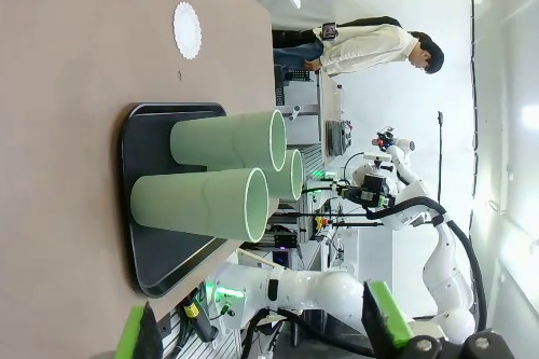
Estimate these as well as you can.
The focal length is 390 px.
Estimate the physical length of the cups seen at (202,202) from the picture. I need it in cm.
17.2cm.
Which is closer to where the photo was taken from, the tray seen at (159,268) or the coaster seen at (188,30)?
The tray.
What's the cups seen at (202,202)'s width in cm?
7.0cm.
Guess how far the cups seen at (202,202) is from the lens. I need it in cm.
42.0cm.
